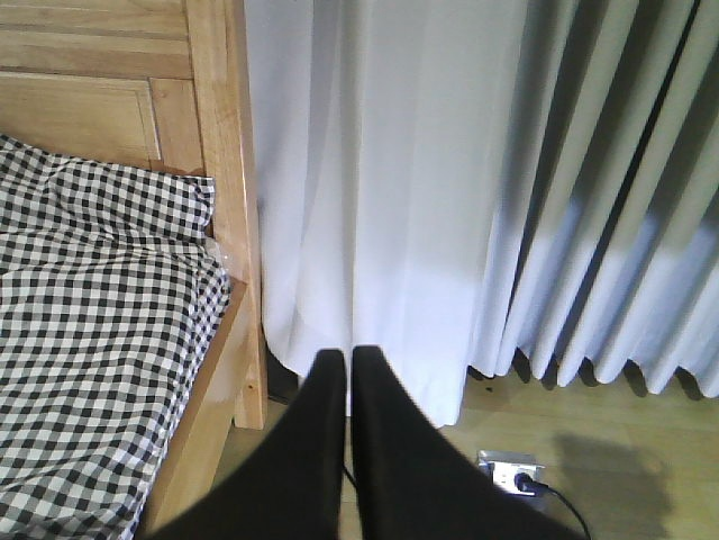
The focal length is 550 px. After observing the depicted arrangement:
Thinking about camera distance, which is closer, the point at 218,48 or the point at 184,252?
the point at 218,48

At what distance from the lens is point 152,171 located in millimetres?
873

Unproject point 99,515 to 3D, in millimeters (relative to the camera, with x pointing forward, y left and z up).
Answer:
(518, 229, -249)

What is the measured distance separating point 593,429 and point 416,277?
603 mm

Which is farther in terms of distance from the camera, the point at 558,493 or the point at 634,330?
the point at 634,330

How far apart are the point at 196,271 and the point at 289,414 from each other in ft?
2.418

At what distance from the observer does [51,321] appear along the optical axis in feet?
2.253

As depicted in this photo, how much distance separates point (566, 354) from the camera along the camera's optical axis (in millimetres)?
1262

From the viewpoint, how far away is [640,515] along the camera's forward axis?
43.13 inches

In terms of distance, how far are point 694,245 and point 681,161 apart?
0.205 meters

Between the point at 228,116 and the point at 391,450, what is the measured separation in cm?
78.4

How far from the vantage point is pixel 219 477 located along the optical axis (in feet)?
3.666

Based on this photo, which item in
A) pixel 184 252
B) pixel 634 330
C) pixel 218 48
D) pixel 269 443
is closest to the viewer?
pixel 269 443

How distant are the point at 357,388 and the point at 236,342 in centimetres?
86.7

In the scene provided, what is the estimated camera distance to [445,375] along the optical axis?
1.113 m

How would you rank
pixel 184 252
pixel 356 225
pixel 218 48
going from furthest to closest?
1. pixel 356 225
2. pixel 184 252
3. pixel 218 48

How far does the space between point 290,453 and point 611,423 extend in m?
1.397

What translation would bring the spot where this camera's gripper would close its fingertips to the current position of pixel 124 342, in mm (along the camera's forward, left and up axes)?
(552, 269, -86)

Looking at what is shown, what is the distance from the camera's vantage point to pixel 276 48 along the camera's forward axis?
0.888 meters

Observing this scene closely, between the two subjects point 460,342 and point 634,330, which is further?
point 634,330

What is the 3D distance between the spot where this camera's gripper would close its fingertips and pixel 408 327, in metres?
0.964

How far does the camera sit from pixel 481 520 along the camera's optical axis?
6.1 cm

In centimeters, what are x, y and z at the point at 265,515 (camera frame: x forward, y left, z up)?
(6.2, 0.9, -3.0)

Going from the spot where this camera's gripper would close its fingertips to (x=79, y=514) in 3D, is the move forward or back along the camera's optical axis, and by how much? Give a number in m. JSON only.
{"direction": "forward", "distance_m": 0.393}

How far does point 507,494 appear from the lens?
0.066 m

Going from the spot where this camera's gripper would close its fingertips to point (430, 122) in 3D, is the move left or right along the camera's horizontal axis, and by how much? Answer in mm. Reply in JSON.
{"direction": "right", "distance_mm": 133}

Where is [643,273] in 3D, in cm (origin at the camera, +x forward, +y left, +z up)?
(115.1, -60.6, -5.7)
